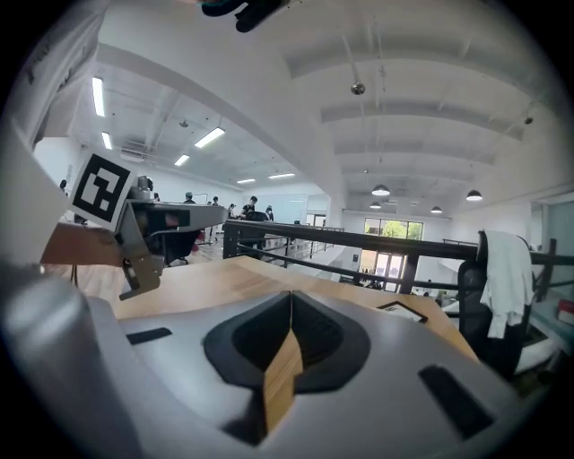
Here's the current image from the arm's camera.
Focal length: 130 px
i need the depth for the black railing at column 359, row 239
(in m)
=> 0.72 meters
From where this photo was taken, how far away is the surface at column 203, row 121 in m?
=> 2.75 meters
